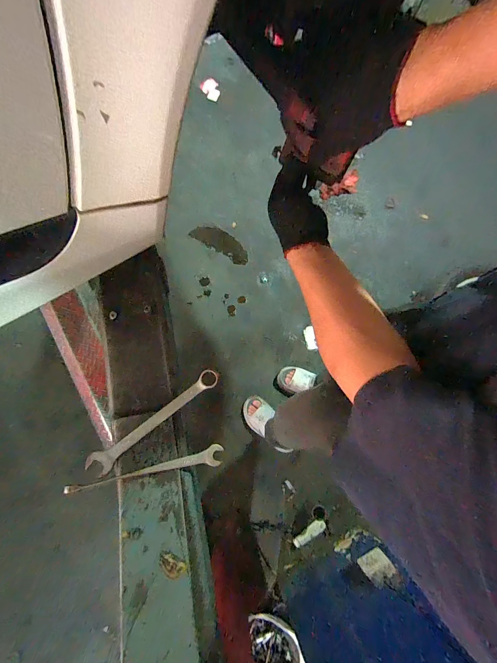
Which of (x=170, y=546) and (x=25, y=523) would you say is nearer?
(x=170, y=546)

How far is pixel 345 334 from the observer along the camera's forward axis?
1.201ft

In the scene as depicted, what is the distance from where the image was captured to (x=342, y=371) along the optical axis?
0.361 meters

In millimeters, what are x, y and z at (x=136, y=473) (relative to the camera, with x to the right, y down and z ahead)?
(-143, 182, 346)

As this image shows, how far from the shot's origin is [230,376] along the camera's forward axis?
140.3 centimetres

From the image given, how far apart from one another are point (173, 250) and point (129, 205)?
134.3 centimetres

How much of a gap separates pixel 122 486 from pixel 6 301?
0.265m

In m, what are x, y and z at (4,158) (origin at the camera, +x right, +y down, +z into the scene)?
(-0.361, -0.255, 0.422)

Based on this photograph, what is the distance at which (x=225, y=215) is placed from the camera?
66.51 inches

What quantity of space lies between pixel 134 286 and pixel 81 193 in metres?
0.197

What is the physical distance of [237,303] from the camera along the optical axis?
5.189ft

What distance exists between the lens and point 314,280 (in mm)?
407

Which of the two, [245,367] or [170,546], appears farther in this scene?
[245,367]

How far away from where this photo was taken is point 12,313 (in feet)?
1.141

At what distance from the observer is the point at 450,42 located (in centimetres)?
27.5

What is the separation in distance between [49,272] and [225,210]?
147.7 centimetres

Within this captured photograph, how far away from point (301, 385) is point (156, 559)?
112.8 centimetres

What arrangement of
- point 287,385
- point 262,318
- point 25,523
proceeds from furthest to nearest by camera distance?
point 262,318 > point 287,385 > point 25,523

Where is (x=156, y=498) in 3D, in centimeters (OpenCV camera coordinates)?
(-11.5, 20.9, 34.0)

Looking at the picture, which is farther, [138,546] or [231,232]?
[231,232]

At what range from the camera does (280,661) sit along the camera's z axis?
0.261 meters

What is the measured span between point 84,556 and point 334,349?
3.179ft

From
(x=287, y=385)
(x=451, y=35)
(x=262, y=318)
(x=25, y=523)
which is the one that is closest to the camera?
(x=451, y=35)
